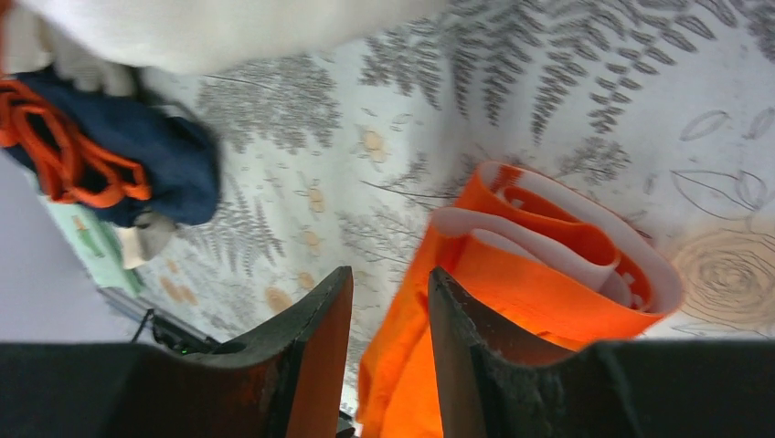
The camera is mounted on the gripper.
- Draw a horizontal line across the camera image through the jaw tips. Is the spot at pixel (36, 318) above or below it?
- below
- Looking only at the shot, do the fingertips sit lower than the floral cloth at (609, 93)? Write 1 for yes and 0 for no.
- 1
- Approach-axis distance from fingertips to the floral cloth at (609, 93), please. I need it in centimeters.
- 3.5 centimetres
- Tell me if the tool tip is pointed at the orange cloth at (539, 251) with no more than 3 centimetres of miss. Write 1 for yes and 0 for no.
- 0
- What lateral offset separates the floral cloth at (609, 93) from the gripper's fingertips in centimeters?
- right by 7.3 centimetres
